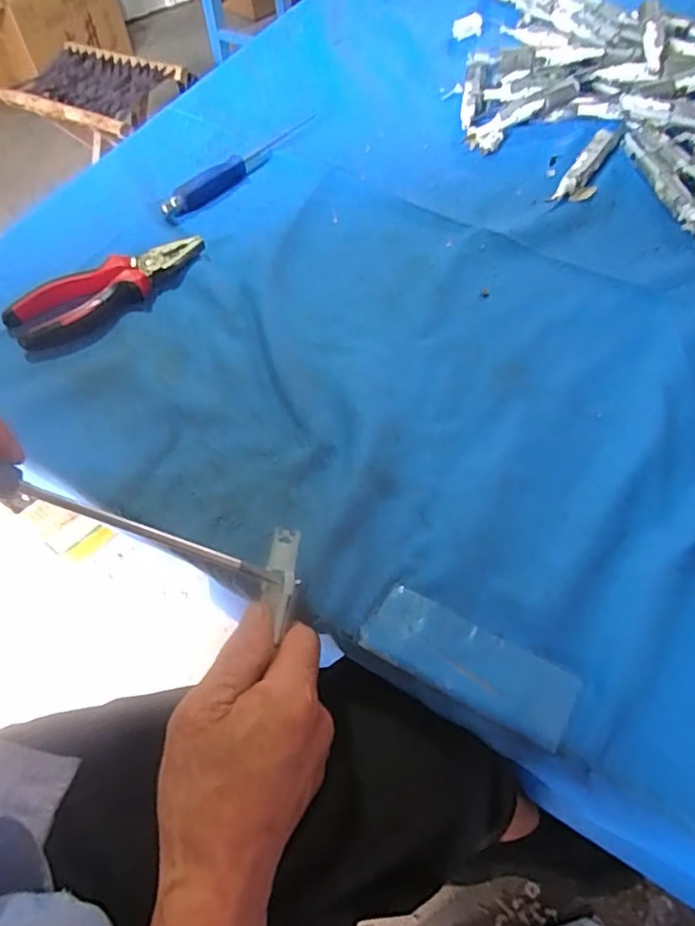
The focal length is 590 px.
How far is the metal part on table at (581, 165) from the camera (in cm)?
53.3
